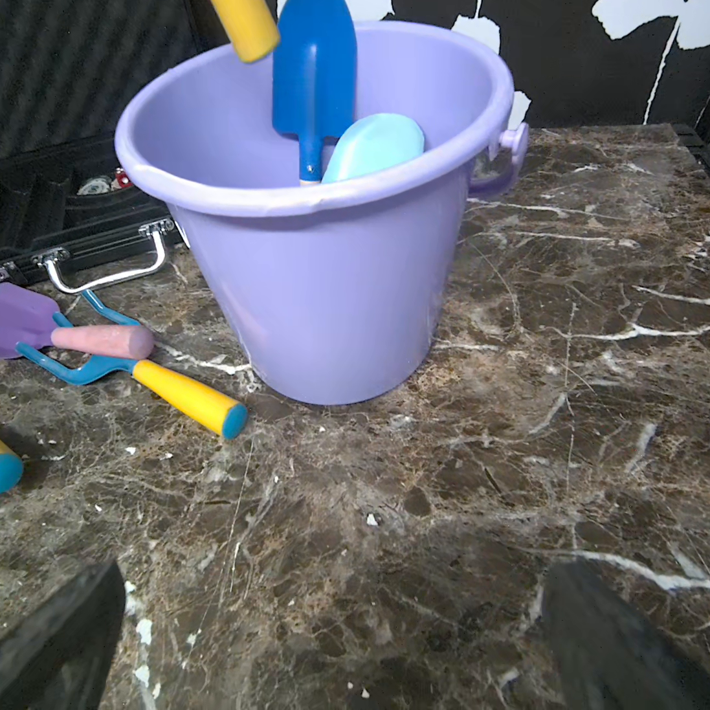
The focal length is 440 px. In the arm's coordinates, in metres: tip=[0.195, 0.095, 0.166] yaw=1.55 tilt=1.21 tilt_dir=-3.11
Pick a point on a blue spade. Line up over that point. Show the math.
Blue spade: at (314, 61)
Where the gripper would land: (374, 683)
Error right in the image ≈ -0.011 m
Error up in the image ≈ 0.312 m
Image right, in the arm's axes = (cos(yaw), sin(yaw)) = (cos(1.55), sin(1.55)) = (0.021, 1.000)
Image up, in the arm's axes = (-sin(yaw), cos(yaw)) = (-1.000, 0.021)
Move = error right × image right + error up × image up = -0.011 × (0.021, 1.000) + 0.312 × (-1.000, 0.021) = (-0.312, -0.004) m
Target = tip + move = (0.195, 0.095) + (-0.312, -0.004) = (-0.117, 0.091) m
Distance to move = √((-0.312)² + (-0.004)²) = 0.312 m
Already lined up (within 0.02 m)? 0.312 ≥ 0.02, so no
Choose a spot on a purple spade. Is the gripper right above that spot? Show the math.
Purple spade: at (1, 327)
Where the gripper would land: (374, 683)
Error right in the image ≈ -0.323 m
Error up in the image ≈ 0.244 m
Image right, in the arm's axes = (cos(yaw), sin(yaw)) = (cos(1.55), sin(1.55)) = (0.021, 1.000)
Image up, in the arm's axes = (-sin(yaw), cos(yaw)) = (-1.000, 0.021)
Move = error right × image right + error up × image up = -0.323 × (0.021, 1.000) + 0.244 × (-1.000, 0.021) = (-0.251, -0.318) m
Target = tip + move = (0.195, 0.095) + (-0.251, -0.318) = (-0.056, -0.223) m
Distance to move = √((-0.251)² + (-0.318)²) = 0.405 m
Lined up (within 0.02 m)? 0.405 ≥ 0.02, so no
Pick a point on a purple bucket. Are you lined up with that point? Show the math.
Purple bucket: at (331, 283)
Where the gripper would land: (374, 683)
Error right in the image ≈ -0.005 m
Error up in the image ≈ 0.134 m
Image right, in the arm's axes = (cos(yaw), sin(yaw)) = (cos(1.55), sin(1.55)) = (0.021, 1.000)
Image up, in the arm's axes = (-sin(yaw), cos(yaw)) = (-1.000, 0.021)
Move = error right × image right + error up × image up = -0.005 × (0.021, 1.000) + 0.134 × (-1.000, 0.021) = (-0.134, -0.002) m
Target = tip + move = (0.195, 0.095) + (-0.134, -0.002) = (0.061, 0.093) m
Distance to move = √((-0.134)² + (-0.002)²) = 0.134 m
Lined up (within 0.02 m)? 0.134 ≥ 0.02, so no
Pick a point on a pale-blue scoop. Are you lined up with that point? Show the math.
Pale-blue scoop: at (374, 144)
Where the gripper would land: (374, 683)
Error right in the image ≈ 0.025 m
Error up in the image ≈ 0.272 m
Image right, in the arm's axes = (cos(yaw), sin(yaw)) = (cos(1.55), sin(1.55)) = (0.021, 1.000)
Image up, in the arm's axes = (-sin(yaw), cos(yaw)) = (-1.000, 0.021)
Move = error right × image right + error up × image up = 0.025 × (0.021, 1.000) + 0.272 × (-1.000, 0.021) = (-0.271, 0.031) m
Target = tip + move = (0.195, 0.095) + (-0.271, 0.031) = (-0.076, 0.126) m
Distance to move = √((-0.271)² + 0.031²) = 0.273 m
Lined up (within 0.02 m)? 0.273 ≥ 0.02, so no
